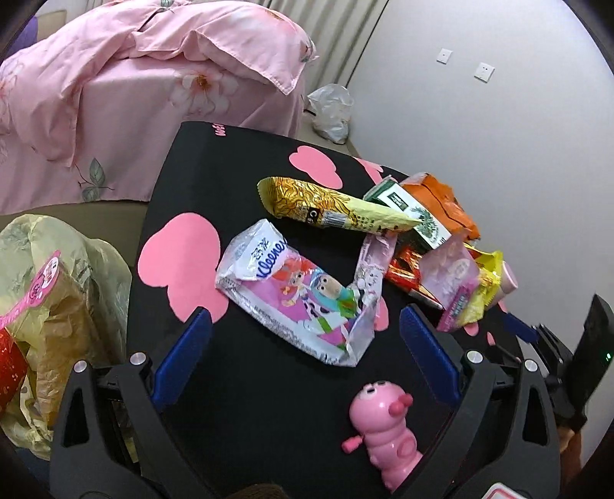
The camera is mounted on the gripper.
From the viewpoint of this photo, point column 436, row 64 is 80.7 cm away.
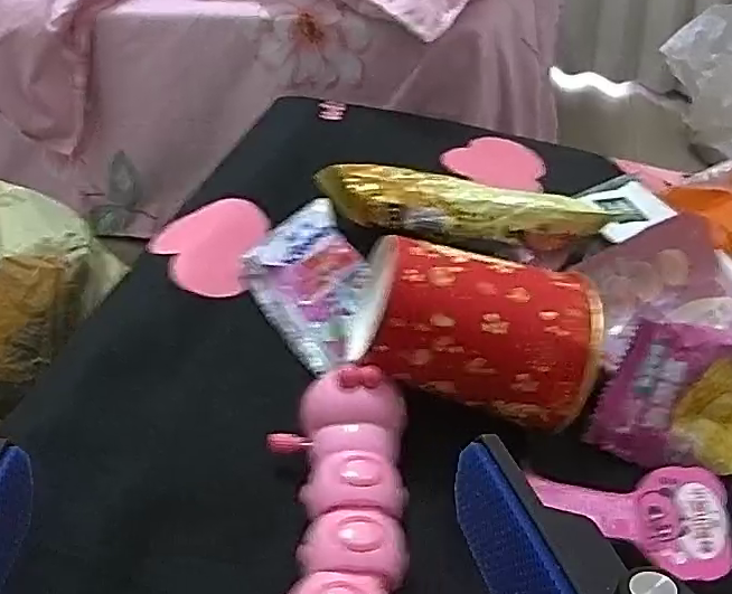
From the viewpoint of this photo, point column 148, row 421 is 26.5 cm away.
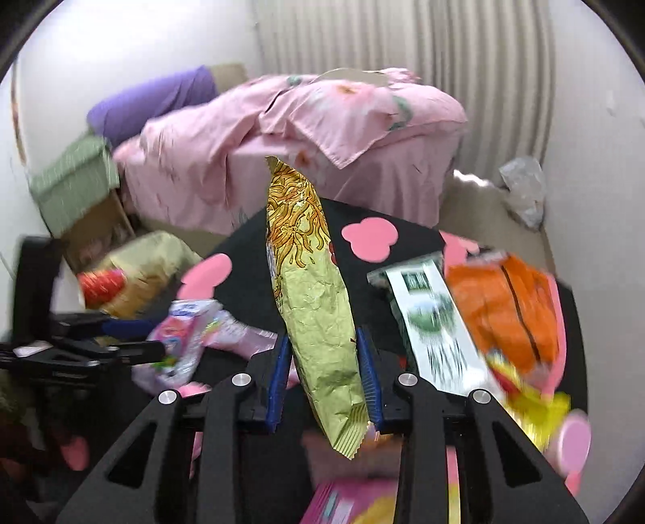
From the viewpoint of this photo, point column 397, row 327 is 22.8 cm away.
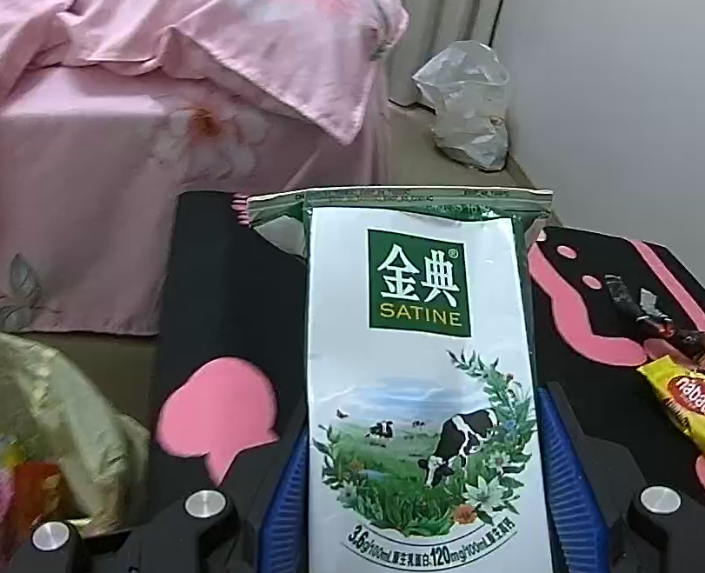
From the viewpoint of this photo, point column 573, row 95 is 144.1 cm away.
